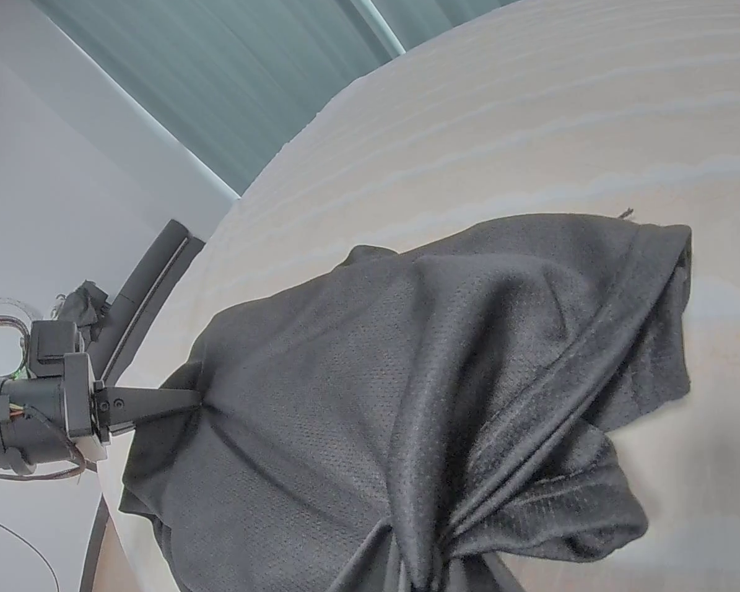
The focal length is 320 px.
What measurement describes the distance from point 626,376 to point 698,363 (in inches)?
1.06

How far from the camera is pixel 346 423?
0.464 ft

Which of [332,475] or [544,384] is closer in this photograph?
[544,384]

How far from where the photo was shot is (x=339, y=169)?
1.337 ft

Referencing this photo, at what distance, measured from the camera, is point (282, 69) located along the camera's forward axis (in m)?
1.50

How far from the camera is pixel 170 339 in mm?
474

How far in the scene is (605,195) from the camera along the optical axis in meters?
0.13

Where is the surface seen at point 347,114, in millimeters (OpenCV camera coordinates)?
(-59, -411, 697)

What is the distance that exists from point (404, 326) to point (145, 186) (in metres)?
2.43

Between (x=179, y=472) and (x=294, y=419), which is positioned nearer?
(x=294, y=419)

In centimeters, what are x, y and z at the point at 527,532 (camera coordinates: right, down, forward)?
(4.8, 7.2, 7.5)

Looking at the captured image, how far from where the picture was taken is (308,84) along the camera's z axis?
1.54 meters

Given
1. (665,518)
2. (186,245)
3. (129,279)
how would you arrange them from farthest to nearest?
(186,245)
(129,279)
(665,518)

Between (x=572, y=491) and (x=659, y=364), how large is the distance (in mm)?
56

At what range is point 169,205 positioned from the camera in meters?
2.01

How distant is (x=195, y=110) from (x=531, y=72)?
2.21 meters

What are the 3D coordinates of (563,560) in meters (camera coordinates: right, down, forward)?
(0.060, 0.083, 0.068)

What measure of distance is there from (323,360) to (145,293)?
210.0cm

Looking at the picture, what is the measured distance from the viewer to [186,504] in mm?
187

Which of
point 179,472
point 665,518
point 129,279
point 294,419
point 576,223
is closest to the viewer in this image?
point 665,518

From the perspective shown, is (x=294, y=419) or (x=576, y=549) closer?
(x=576, y=549)

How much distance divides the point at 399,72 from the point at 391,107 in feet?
1.07

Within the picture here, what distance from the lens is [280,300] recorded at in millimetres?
265
